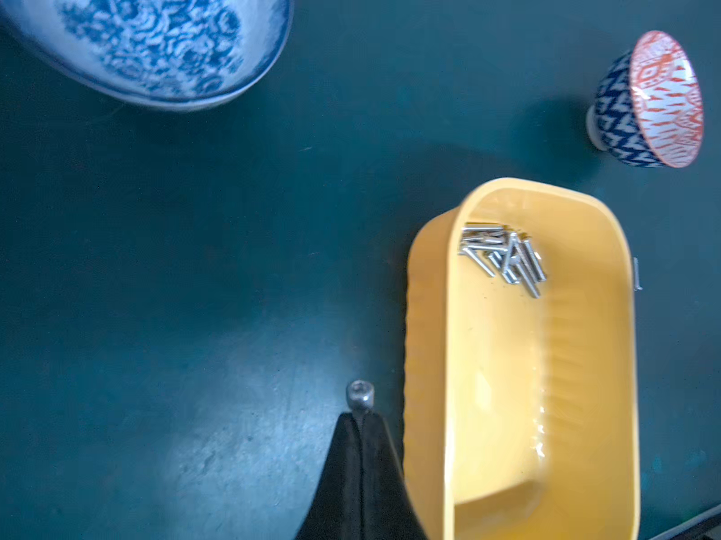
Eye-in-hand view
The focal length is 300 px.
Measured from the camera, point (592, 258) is 22.8 centimeters away.
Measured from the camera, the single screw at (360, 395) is 9.2 centimeters away.
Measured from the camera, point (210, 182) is 17.1 centimeters away.
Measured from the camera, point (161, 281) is 16.1 centimeters away.
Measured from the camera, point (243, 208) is 17.7 centimeters away.
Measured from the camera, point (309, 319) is 19.0 centimeters away.
